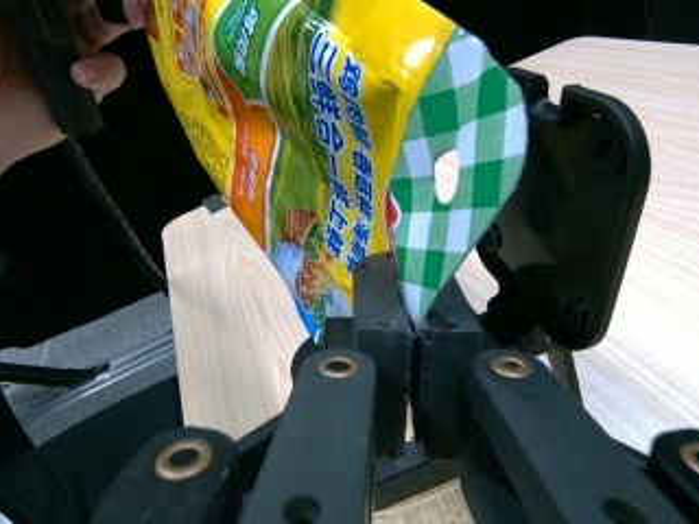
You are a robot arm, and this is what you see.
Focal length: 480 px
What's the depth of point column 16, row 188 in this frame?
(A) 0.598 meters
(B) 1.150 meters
(B)

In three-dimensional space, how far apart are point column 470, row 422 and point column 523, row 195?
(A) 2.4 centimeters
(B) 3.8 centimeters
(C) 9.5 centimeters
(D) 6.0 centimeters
(C)

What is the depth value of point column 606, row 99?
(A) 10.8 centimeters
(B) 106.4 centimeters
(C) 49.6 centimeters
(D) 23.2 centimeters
(A)

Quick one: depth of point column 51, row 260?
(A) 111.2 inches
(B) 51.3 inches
(B)

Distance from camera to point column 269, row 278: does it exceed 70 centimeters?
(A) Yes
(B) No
(B)

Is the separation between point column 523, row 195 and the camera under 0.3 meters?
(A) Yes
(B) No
(A)

